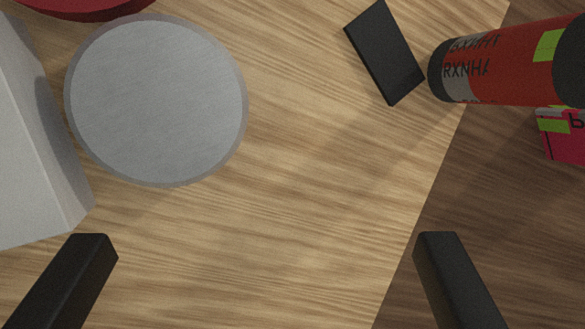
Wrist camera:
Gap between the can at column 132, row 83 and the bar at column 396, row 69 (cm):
7.5 cm
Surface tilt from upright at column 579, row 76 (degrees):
0 deg
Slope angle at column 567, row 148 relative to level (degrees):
90 deg
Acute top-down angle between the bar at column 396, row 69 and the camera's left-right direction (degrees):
53 deg
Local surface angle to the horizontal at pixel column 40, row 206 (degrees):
0 deg
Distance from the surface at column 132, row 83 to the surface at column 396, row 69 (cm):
16.2 cm
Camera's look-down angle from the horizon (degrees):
70 deg
